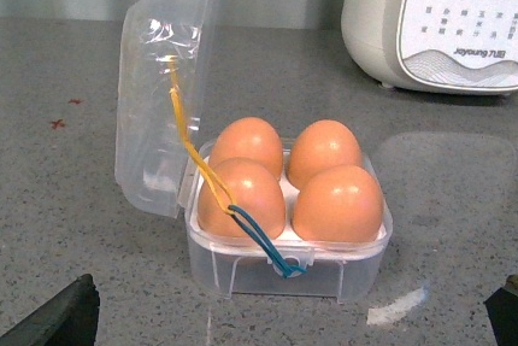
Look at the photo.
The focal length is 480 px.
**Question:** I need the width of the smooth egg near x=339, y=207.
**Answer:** 0.040 metres

